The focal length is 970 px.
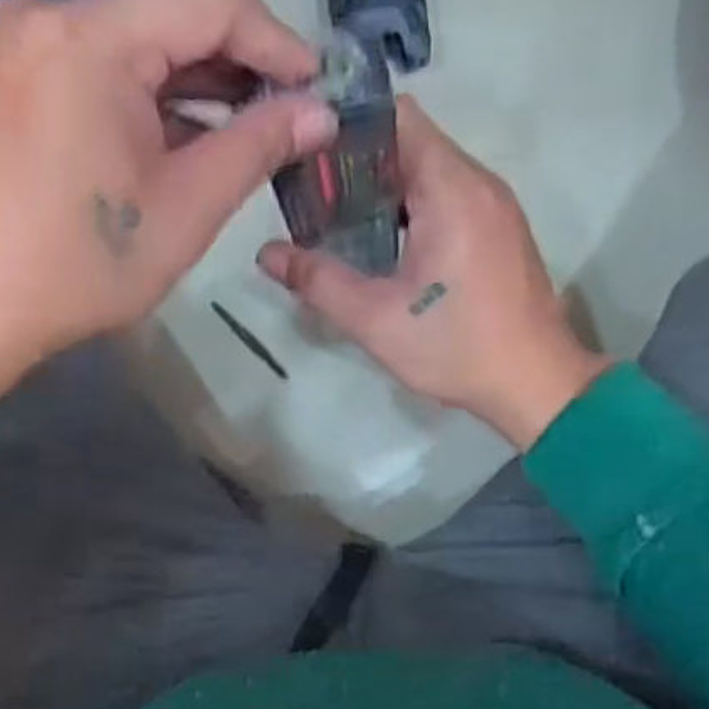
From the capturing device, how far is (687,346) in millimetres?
441

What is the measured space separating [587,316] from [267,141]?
13.52 inches

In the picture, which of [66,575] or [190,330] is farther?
[190,330]

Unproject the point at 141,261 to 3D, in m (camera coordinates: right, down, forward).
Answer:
(-0.058, -0.025, 0.260)

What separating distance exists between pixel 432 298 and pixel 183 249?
0.13m

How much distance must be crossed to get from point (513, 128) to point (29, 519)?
359mm

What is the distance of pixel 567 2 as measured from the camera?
1.969 feet

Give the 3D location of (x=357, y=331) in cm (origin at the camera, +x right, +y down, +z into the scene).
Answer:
(0.1, -0.9, 38.9)

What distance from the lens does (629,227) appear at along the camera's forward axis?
591mm

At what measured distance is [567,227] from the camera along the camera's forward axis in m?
0.59

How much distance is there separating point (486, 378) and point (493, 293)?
3.3 cm

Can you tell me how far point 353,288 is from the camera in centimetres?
39.1

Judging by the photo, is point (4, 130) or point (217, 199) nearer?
point (4, 130)

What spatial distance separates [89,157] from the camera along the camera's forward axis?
0.24 m

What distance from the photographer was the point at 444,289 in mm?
376

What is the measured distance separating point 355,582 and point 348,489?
13.3cm

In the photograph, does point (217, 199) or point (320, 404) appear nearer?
point (217, 199)

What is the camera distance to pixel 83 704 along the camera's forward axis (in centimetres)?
37.2

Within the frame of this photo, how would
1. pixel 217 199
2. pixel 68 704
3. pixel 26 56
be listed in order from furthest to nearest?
1. pixel 68 704
2. pixel 217 199
3. pixel 26 56

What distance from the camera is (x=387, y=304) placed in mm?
384

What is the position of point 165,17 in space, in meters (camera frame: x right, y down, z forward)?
(-0.049, -0.087, 0.250)

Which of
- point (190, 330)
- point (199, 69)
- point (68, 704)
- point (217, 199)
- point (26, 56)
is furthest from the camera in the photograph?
point (190, 330)

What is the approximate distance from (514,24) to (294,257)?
0.898ft
